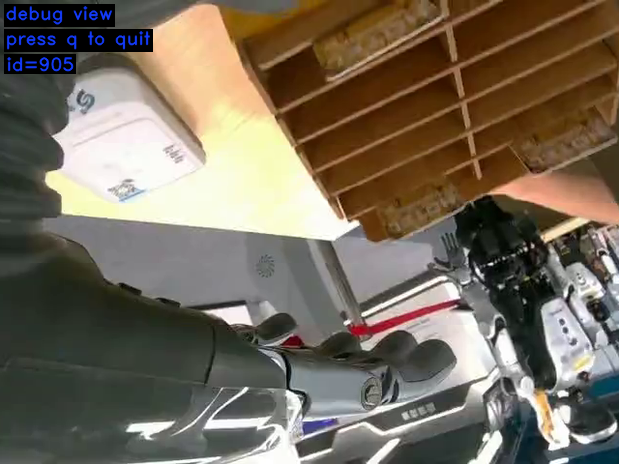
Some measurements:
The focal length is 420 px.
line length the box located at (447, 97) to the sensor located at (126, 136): 21.0cm
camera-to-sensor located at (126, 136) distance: 29.0cm
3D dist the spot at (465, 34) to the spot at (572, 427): 222.4cm
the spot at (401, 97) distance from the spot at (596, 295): 468.3cm
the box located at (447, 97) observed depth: 24.9cm
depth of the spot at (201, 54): 29.2cm
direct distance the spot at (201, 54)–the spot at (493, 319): 189.6cm
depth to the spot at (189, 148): 32.8cm
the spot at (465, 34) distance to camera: 23.0cm
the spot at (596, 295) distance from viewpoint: 393.5cm
